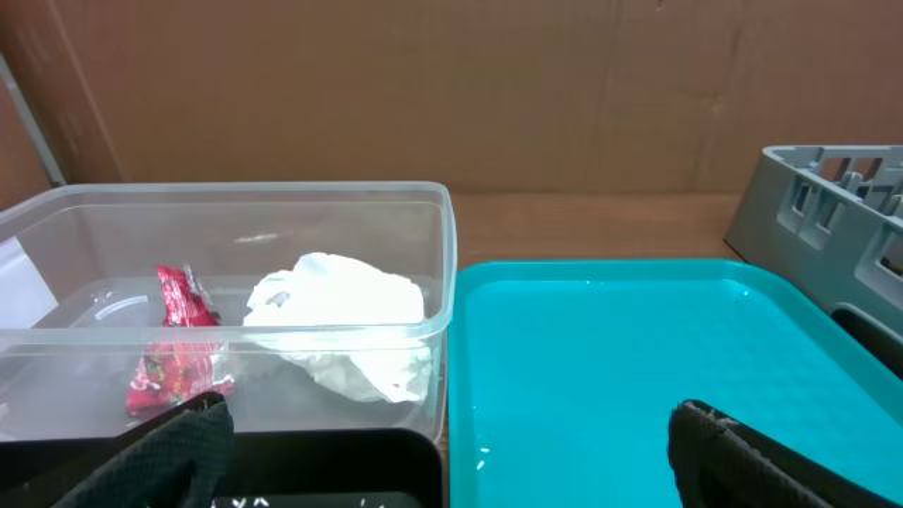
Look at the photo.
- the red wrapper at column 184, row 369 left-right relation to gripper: left
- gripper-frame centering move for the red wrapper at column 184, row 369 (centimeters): left by 17.5 / down by 12.3
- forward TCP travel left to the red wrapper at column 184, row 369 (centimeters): 16.0
